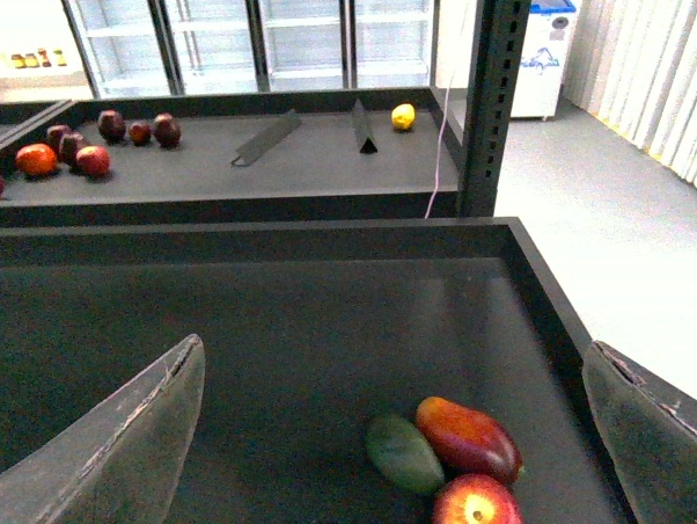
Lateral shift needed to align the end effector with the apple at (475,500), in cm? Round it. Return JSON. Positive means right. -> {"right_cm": 10}
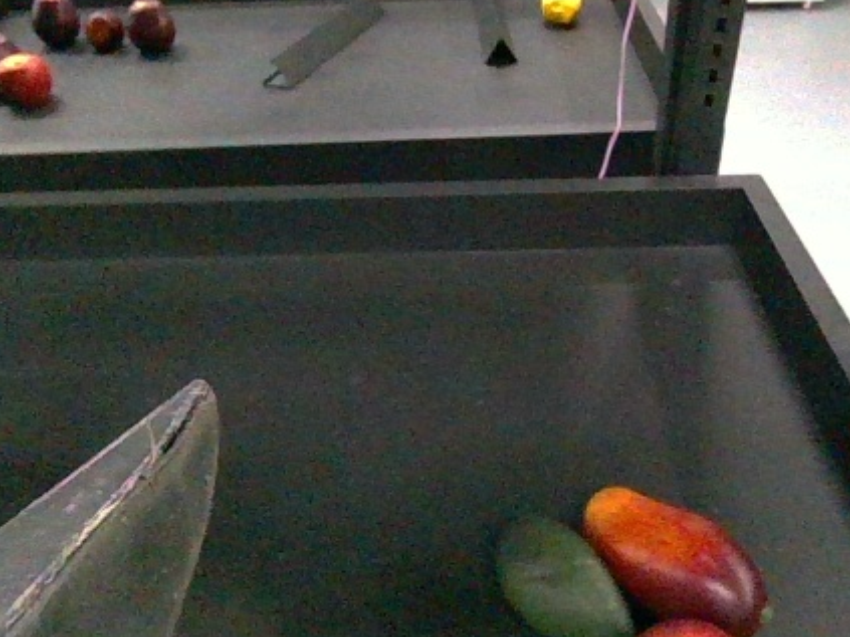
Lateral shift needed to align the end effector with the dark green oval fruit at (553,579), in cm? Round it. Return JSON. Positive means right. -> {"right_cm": 4}
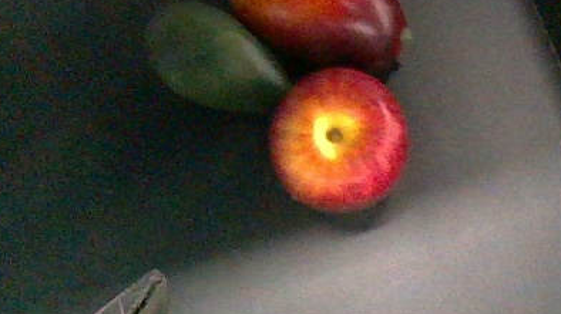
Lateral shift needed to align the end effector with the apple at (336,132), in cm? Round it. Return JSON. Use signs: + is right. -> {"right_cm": -2}
